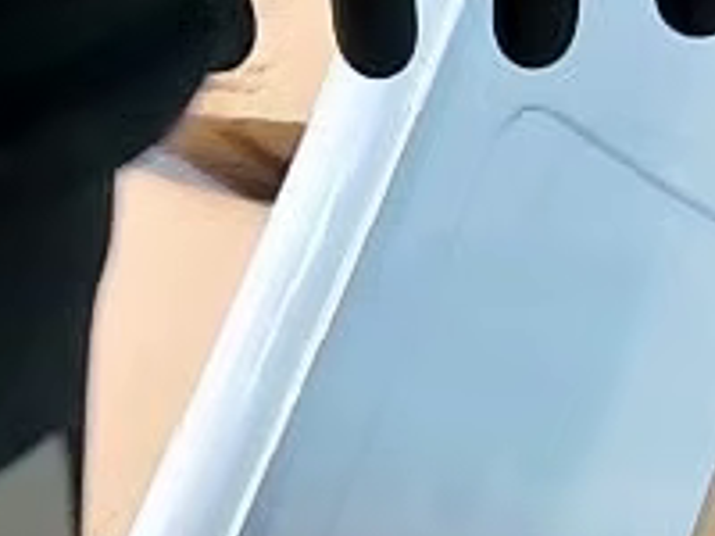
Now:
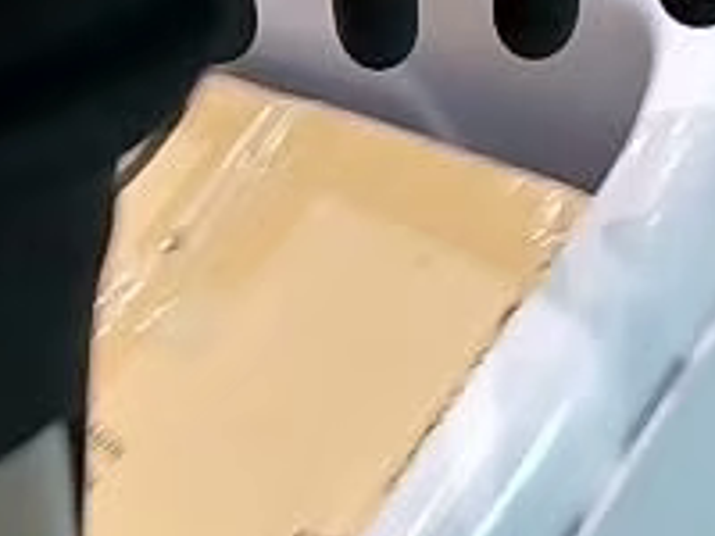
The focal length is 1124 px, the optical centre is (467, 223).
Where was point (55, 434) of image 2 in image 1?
on the gripper
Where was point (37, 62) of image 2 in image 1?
on the gripper
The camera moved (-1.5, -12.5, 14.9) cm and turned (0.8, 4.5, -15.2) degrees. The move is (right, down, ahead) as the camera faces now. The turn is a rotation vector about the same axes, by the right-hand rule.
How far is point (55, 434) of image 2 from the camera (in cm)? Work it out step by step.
In image 1: it moves with the camera, so can't triangulate
Estimated depth ≈ 6.6 cm
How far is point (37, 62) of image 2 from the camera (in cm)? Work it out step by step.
In image 1: it moves with the camera, so can't triangulate
Estimated depth ≈ 5.5 cm
